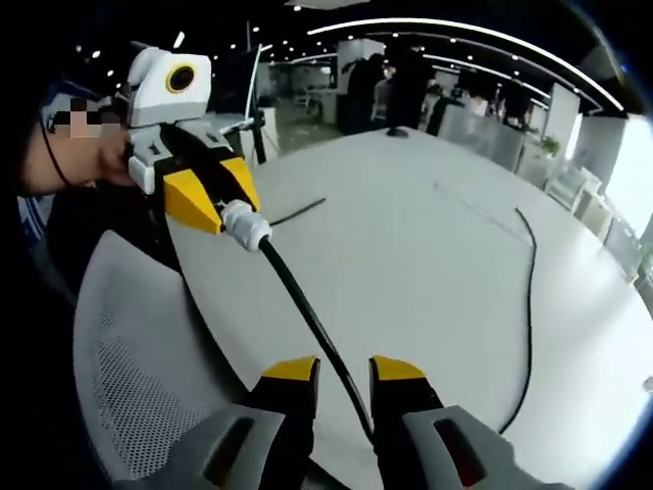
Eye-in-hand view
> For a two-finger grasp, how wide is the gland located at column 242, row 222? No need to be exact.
2 cm
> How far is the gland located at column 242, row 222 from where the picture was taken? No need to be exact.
10 cm
